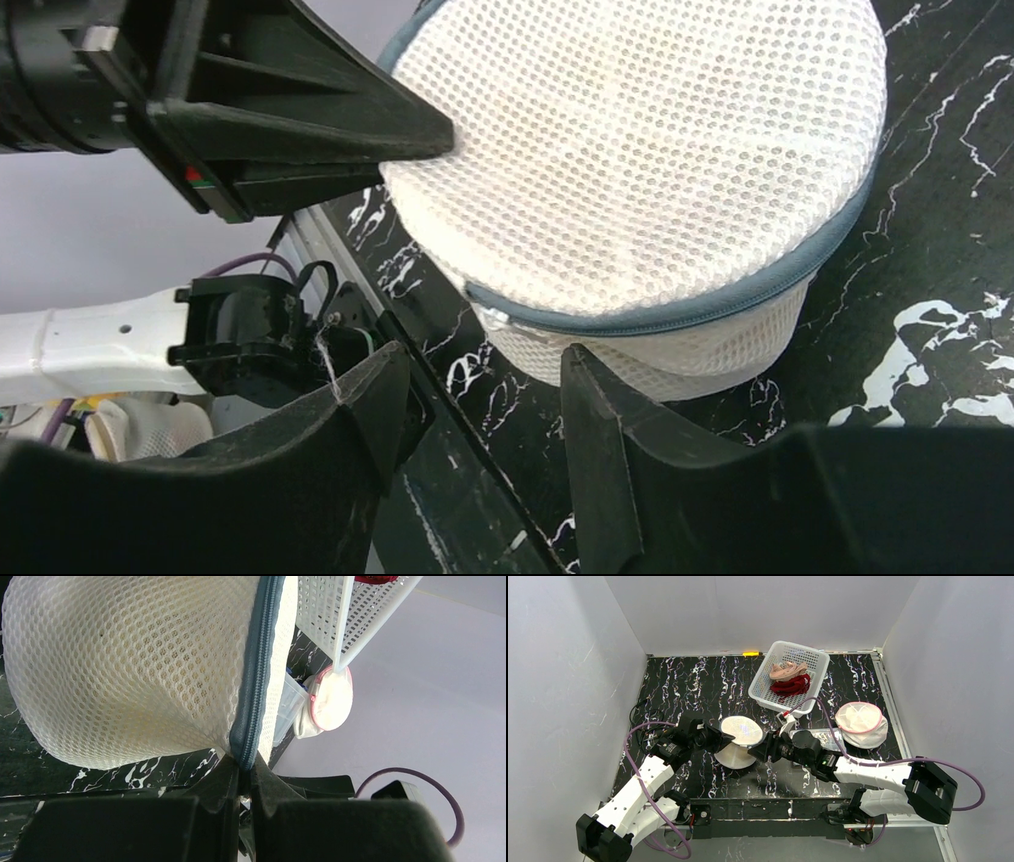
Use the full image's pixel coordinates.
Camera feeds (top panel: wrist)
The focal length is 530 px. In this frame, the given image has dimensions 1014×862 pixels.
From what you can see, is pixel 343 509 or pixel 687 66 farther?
pixel 687 66

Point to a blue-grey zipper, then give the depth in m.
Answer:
(685, 311), 0.134 m

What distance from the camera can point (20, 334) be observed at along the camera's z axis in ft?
1.11

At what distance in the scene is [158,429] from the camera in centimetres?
62.1

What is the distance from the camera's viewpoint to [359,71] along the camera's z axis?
177mm

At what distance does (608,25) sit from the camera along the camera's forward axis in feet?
0.59

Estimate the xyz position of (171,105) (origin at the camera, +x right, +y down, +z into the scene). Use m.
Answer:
(-0.095, -0.051, 0.148)

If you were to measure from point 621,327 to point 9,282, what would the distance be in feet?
2.27

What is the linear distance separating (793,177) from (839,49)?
41mm

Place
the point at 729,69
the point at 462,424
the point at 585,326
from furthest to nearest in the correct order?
the point at 462,424 > the point at 729,69 > the point at 585,326

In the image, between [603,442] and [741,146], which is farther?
[741,146]

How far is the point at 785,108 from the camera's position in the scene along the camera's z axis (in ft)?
0.48

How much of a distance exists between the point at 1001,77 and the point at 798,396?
153mm

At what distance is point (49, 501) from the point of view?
35mm

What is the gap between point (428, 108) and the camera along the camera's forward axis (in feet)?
0.57

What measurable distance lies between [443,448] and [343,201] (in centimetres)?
33.1

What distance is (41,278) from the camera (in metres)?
0.57

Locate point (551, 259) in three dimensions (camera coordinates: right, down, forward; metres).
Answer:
(0.012, -0.008, 0.147)
